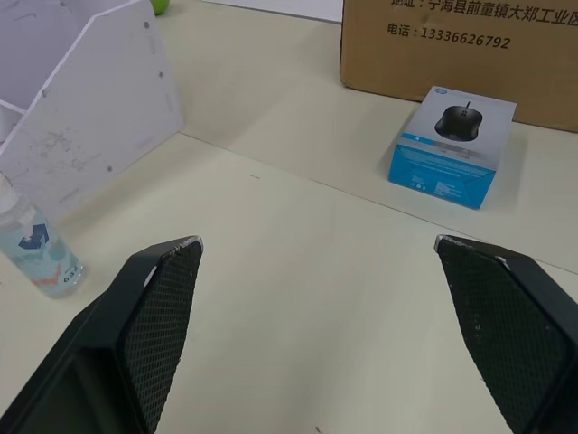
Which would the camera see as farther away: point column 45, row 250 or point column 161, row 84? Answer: point column 161, row 84
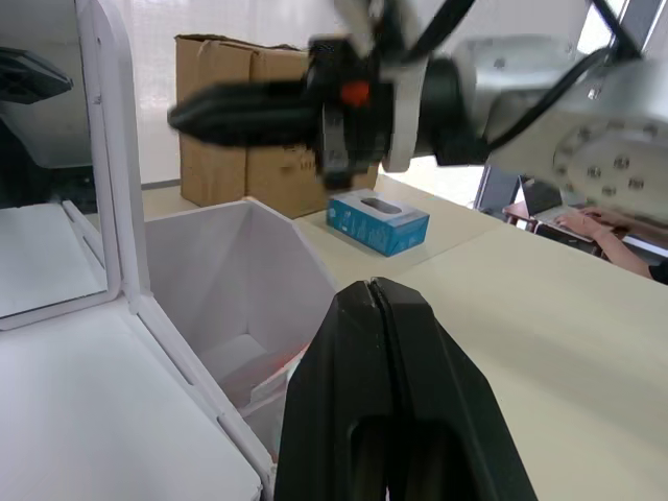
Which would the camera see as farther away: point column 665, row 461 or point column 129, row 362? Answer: point column 665, row 461
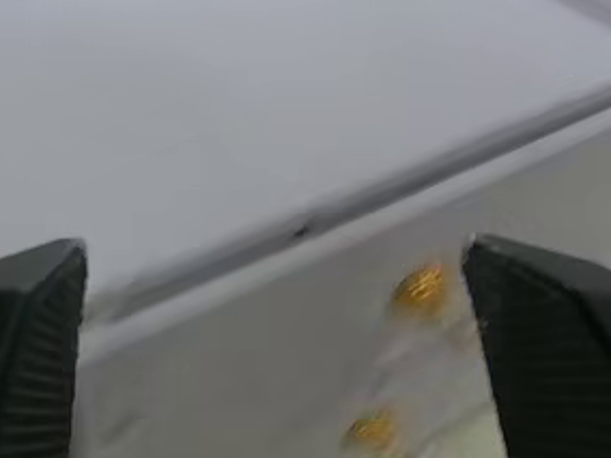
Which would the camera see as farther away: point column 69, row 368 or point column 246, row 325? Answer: point column 246, row 325
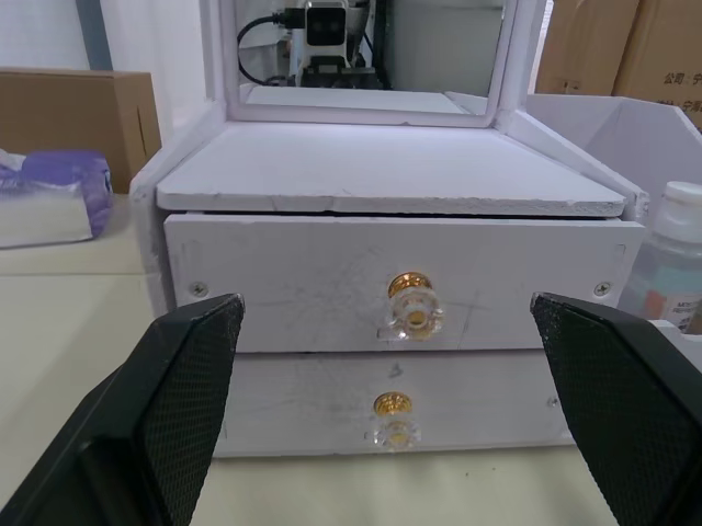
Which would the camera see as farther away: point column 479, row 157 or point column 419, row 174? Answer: point column 479, row 157
